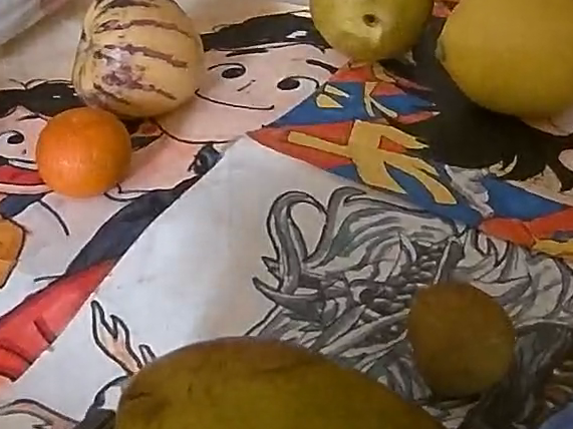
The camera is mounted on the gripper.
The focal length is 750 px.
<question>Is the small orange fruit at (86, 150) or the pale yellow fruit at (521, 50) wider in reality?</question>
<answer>The pale yellow fruit.</answer>
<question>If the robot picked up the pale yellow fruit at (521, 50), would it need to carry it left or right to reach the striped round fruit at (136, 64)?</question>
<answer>Left.</answer>
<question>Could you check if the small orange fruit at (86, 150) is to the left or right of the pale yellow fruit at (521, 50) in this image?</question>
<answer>Left.</answer>
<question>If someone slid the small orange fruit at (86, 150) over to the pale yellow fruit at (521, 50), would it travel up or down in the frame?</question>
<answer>Up.</answer>
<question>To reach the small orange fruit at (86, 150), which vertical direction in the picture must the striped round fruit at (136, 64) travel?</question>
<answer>Down.</answer>
